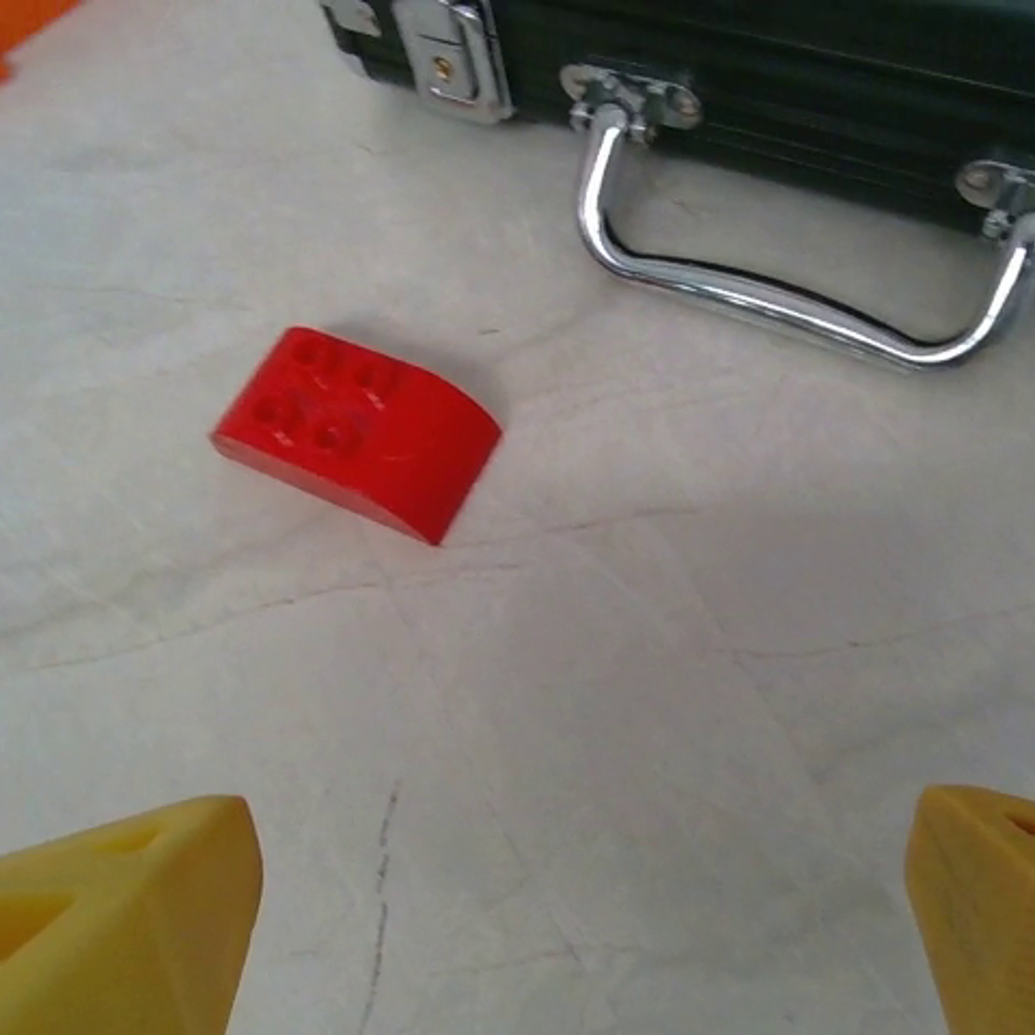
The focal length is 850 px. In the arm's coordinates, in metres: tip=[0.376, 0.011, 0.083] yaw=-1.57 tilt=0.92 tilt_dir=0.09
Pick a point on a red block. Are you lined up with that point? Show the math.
Red block: pixel (359, 432)
Going straight down, the gripper lands at: (624, 879)
Error right in the picture ≈ -0.052 m
Error up in the picture ≈ 0.088 m
Picture right, in the arm's axes = (cos(yaw), sin(yaw)) = (cos(-1.57), sin(-1.57)) = (0.001, -1.000)
Picture up, in the arm's axes = (-sin(yaw), cos(yaw)) = (1.000, 0.001)
Move = error right * picture right + error up * picture up = -0.052 * (0.001, -1.000) + 0.088 * (1.000, 0.001) = (0.088, 0.052) m
Goal = tip + move = (0.376, 0.011) + (0.088, 0.052) = (0.464, 0.063) m
Distance to move = sqrt(0.088^2 + 0.052^2) = 0.102 m
Lined up (within 0.02 m)? 0.102 >= 0.02, so no
